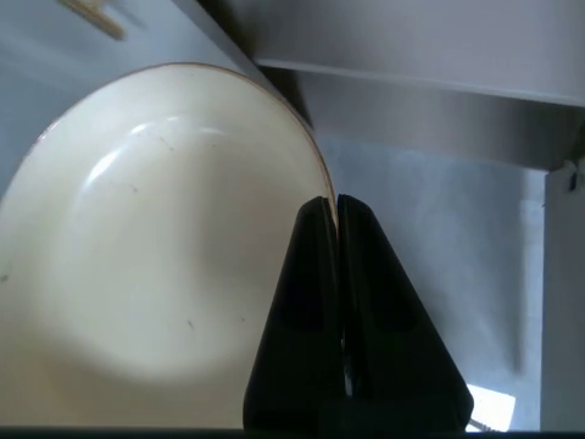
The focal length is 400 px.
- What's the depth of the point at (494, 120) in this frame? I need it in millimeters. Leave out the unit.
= 592
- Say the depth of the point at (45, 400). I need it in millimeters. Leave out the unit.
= 162
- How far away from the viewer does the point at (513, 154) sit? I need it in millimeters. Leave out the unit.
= 585
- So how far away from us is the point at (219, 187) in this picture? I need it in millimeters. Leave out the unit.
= 177
